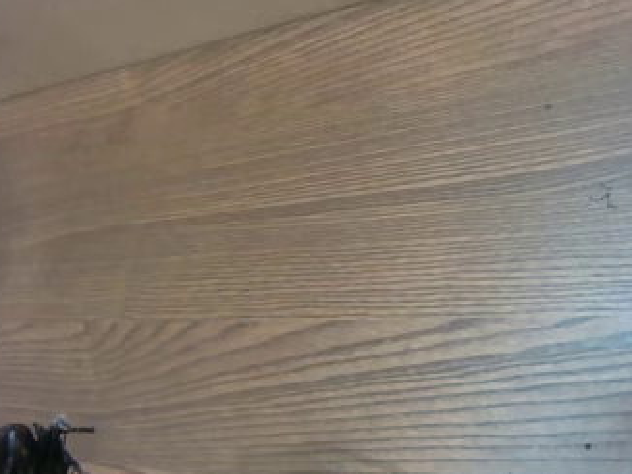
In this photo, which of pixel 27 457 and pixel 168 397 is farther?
pixel 168 397

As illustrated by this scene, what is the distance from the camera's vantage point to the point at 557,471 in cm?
36.2

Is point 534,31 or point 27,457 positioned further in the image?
point 534,31

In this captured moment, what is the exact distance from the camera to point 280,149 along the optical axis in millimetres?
519

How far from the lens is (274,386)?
0.478 m

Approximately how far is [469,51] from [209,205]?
0.251 meters

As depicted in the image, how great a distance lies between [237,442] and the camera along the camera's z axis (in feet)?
1.588

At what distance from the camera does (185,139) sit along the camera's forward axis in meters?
0.578

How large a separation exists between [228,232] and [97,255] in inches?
6.13

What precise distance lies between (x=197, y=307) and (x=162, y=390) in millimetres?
75

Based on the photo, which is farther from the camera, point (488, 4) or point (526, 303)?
point (488, 4)

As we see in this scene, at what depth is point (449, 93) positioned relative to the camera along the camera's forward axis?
0.448m

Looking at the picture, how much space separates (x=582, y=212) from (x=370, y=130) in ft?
0.562

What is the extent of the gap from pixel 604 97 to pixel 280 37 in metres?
0.278

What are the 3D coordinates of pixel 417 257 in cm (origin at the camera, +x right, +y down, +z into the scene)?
(7.2, 1.4, 43.6)

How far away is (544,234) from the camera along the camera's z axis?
0.393 meters

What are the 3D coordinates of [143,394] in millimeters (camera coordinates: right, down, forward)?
(-145, 133, 543)

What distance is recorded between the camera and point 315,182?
49.4 centimetres

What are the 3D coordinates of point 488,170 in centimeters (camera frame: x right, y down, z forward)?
(11.9, -4.6, 42.1)

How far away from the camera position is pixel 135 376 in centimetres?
55.3

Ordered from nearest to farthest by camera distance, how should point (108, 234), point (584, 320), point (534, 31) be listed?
point (584, 320)
point (534, 31)
point (108, 234)

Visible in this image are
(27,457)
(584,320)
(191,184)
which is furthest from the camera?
(191,184)

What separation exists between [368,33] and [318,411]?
0.293 meters
